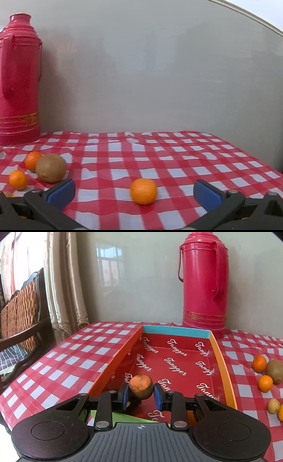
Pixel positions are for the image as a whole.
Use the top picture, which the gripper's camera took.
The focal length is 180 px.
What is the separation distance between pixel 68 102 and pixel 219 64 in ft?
1.780

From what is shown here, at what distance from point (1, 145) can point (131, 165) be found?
341 millimetres

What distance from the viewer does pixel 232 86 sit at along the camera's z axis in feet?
2.123

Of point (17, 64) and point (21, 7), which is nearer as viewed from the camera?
point (17, 64)

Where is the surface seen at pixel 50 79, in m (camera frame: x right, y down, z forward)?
(-0.279, -0.117, 0.513)

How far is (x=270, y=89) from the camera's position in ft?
2.285

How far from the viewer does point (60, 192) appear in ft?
0.321

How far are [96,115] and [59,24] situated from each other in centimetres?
32.5

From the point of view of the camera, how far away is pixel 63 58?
0.511m

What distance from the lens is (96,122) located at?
564 millimetres

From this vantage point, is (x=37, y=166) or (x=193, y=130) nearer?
(x=37, y=166)

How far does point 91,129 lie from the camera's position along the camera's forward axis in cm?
56.3

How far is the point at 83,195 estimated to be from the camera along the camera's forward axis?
0.762ft

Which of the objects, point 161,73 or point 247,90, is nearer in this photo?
point 161,73

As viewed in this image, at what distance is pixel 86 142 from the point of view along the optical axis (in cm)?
44.8

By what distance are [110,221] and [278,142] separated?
959mm

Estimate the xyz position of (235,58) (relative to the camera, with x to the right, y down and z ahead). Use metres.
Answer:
(0.370, -0.233, 0.633)
